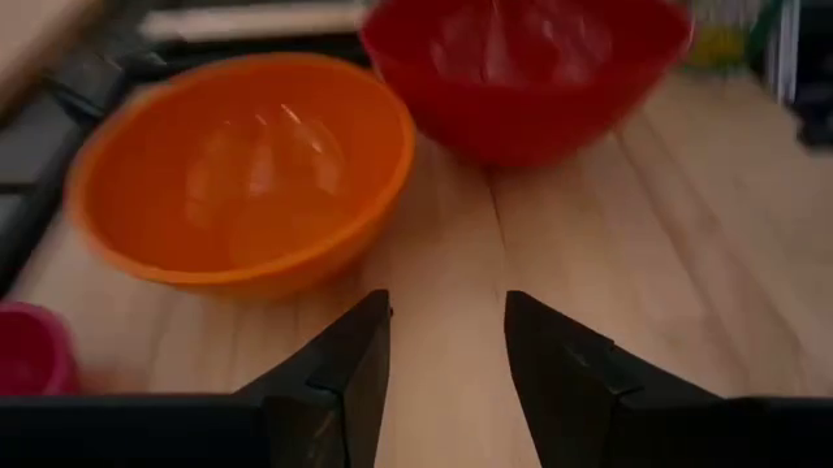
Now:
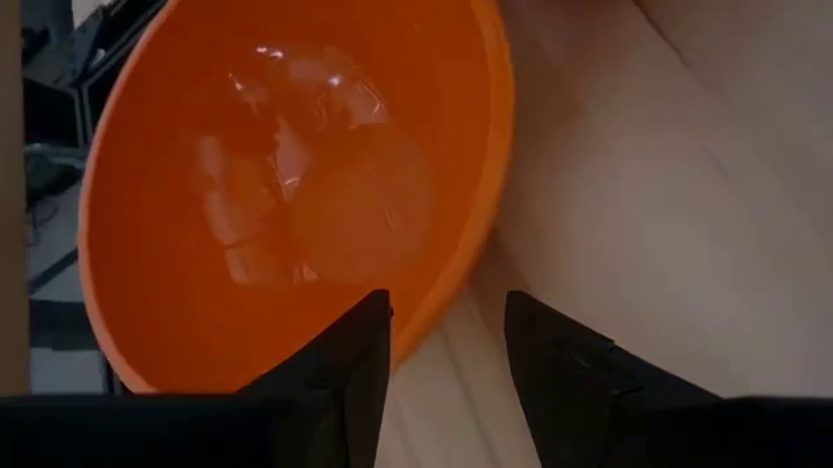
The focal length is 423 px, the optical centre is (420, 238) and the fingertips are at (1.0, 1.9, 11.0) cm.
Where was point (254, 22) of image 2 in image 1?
[291, 94]
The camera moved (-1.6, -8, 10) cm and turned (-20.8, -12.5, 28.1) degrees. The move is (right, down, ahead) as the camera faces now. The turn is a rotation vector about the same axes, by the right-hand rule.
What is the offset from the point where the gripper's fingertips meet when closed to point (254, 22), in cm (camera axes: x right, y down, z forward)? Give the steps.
Same point in image 1: (291, 94)
Lens distortion: small
With the camera's turn undone = (291, 94) rotated by (20.8, 12.5, -28.1) degrees = (273, -15)
Disparity in y = -15 - 22 = -37 px
Pixels from centre = -15 - 238 = -253 px
Depth = (focal length * move down - pixels from centre * move ahead) / disparity = (423 * (-8) - (-253) * 10) / (-37) = (-3384 - (-2530)) / (-37) = -854 / (-37) = 23.1 cm
Right of the camera ~ -9.1 cm
Down from the camera ~ -12.0 cm
From the fingertips = (right, down, depth) - fingertips = (-9.1, -12.0, 23.1) - (1.0, 1.9, 11.0) = (-10.1, -13.9, 12.1) cm
Between the fingers? no
